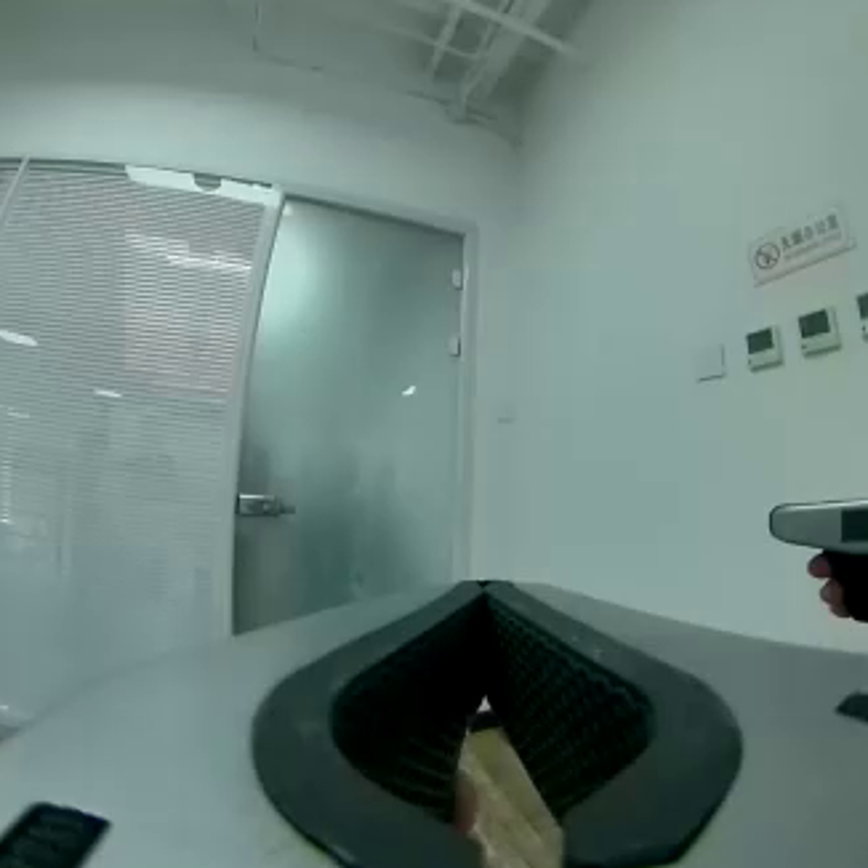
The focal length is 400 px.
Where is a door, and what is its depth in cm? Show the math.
Position in the image: (363, 437)
Endpoints: (244, 412), (462, 425)
Apparent span = √((462 - 244)² + (425 - 412)²) = 218 px
Real span ≈ 87.9 cm
Distance from the camera = focal length × real span / apparent span = 400 × 87.9 / 218 = 161.3 cm
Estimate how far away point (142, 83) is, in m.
1.274
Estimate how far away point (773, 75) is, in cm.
76.3
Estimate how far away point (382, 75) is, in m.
1.867
